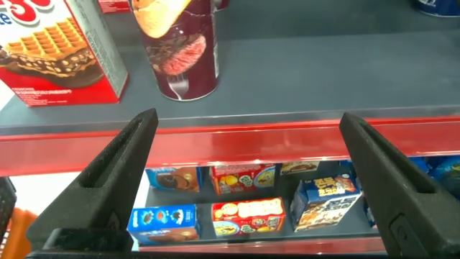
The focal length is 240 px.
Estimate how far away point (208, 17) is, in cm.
17.7
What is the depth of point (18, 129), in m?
0.209
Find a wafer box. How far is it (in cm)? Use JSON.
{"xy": [62, 68], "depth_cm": 19.4}
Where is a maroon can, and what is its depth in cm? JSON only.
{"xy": [175, 21], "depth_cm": 16.8}
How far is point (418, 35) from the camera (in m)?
0.282
